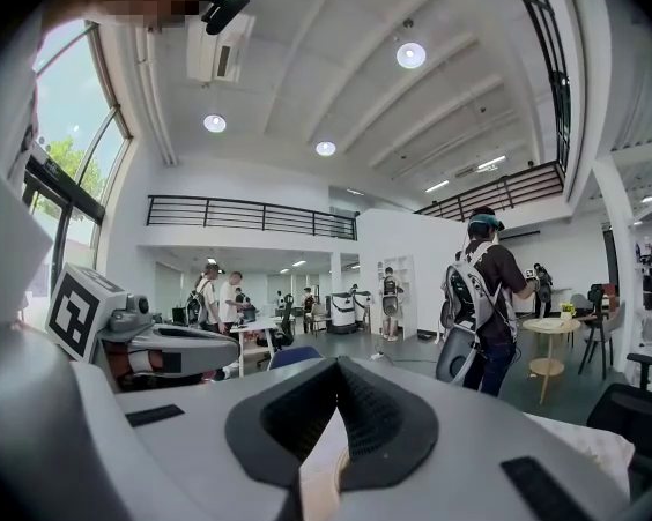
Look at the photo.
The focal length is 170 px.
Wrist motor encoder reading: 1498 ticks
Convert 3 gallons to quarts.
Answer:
3 gallons is equal to 12 quarts.
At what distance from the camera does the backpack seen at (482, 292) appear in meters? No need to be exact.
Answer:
0.8 meters
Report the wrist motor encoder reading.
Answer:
1498 ticks
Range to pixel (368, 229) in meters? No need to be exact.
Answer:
5.2 meters
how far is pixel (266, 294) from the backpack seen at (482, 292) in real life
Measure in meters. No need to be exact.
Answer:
8.2 meters
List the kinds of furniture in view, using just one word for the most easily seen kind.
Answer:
Table
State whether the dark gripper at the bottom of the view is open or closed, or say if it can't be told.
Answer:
Can't tell for sure
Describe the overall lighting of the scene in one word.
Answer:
Bright
